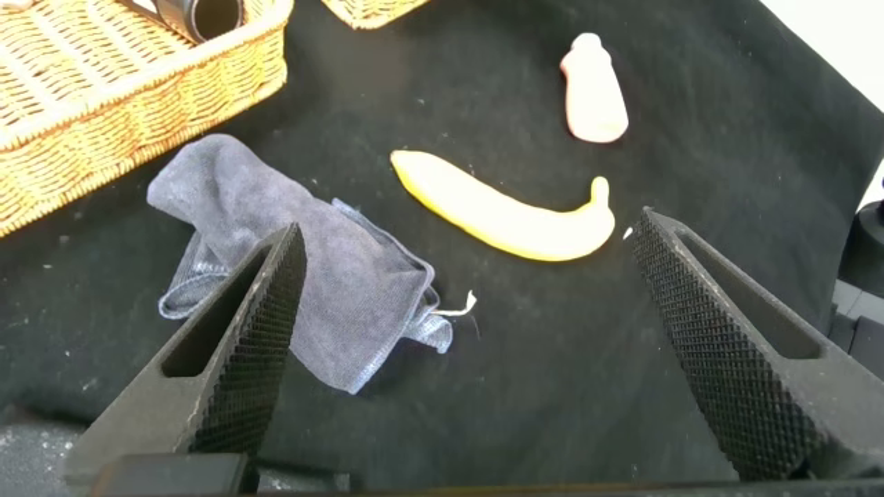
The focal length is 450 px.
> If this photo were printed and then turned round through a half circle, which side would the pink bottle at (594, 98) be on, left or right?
left
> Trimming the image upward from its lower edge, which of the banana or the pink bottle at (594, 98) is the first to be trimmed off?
the banana
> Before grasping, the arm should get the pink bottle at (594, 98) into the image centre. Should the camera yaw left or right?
right
